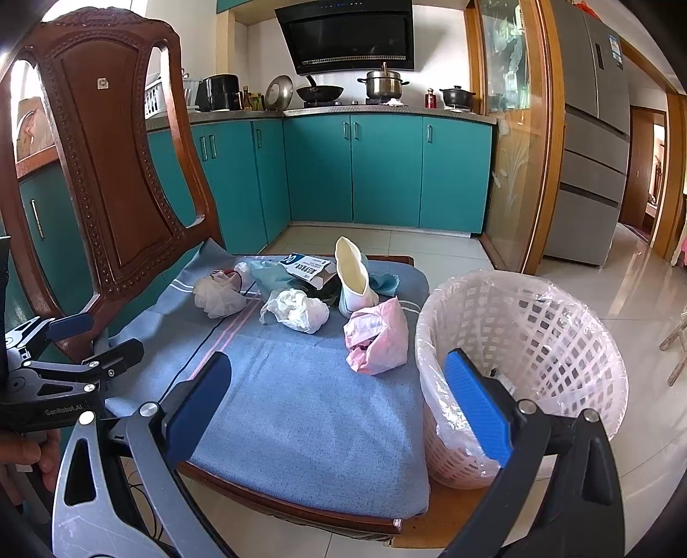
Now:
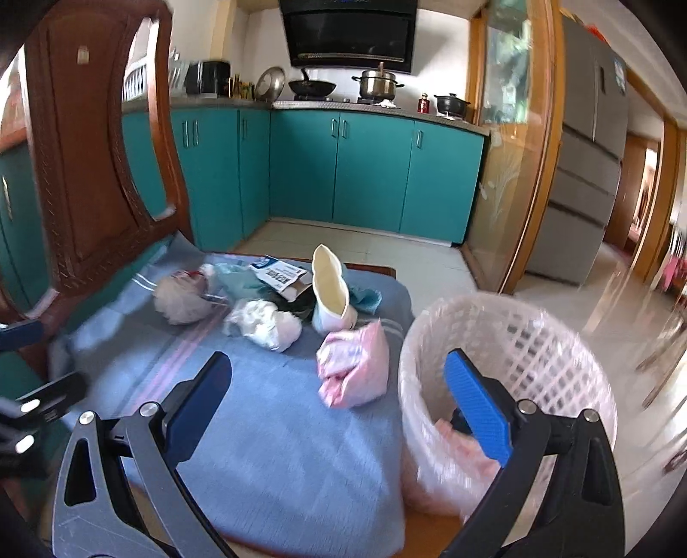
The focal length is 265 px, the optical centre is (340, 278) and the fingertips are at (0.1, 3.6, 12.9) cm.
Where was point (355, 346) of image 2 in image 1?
[376, 318]
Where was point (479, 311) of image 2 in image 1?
[489, 288]
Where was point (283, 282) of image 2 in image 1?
[311, 272]
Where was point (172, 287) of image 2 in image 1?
[210, 285]
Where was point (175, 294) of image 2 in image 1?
[213, 291]
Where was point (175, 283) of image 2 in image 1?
[212, 281]
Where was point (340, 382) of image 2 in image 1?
[364, 351]
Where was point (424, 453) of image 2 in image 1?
[440, 409]
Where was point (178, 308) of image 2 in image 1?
[217, 303]
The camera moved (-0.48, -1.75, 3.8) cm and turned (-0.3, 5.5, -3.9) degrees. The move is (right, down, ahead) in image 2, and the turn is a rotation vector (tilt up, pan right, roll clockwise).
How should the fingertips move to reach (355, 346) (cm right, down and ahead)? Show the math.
Same point in image 1: (376, 318)
Lens distortion: small
With the camera's turn undone = (376, 318) rotated by (0.3, -5.5, 3.9) degrees = (348, 318)
Parallax in y = 318 - 346 = -28 px
Pixels from centre = 318 - 278 = 40 px
Depth = (focal length * move down - pixels from centre * move ahead) / parallax = (265 * (-1.75) - 40 * 3.8) / (-28) = (-463.75 - 152) / (-28) = -615.75 / (-28) = 22.0 cm
Right of the camera ~ 1.4 cm
Down from the camera ~ 5.7 cm
From the fingertips = (right, down, depth) - fingertips = (1.4, 5.7, 22.0) - (0.1, 3.6, 12.9) = (1.3, 2.1, 9.1) cm
Between the fingers? no
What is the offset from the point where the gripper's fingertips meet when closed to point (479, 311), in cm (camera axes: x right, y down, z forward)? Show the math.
Same point in image 1: (489, 288)
Lens distortion: too large to triangulate
Depth by eye ~ 30.3 cm
Right of the camera ~ 17.8 cm
Down from the camera ~ 4.2 cm
From the fingertips = (right, down, depth) - fingertips = (17.8, 4.2, 30.3) - (0.1, 3.6, 12.9) = (17.7, 0.6, 17.4) cm
Between the fingers? no
